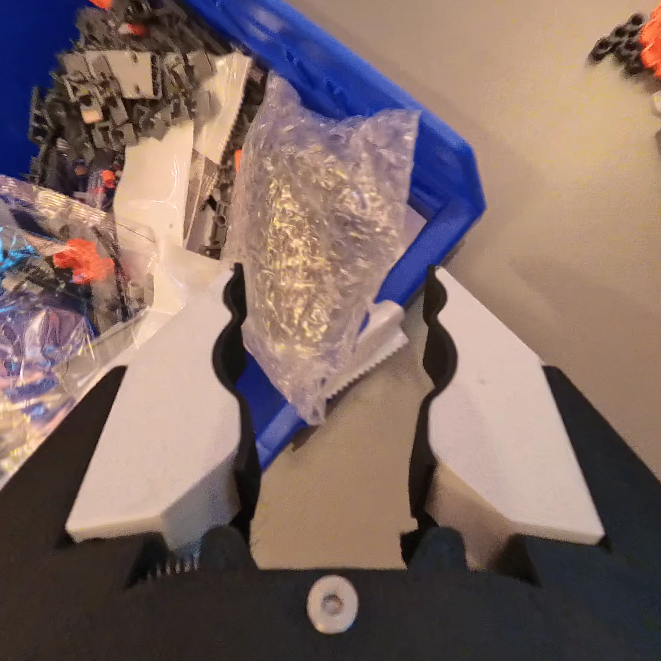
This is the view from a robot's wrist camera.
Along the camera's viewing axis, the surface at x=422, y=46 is 9.0 in out.
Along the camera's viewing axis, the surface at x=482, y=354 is 3.7 in out.
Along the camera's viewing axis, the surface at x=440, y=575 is 2.1 in out.
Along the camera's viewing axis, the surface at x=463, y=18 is 8.7 in out.
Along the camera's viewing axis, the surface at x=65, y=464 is 2.8 in out.
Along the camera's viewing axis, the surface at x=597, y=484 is 2.6 in out.
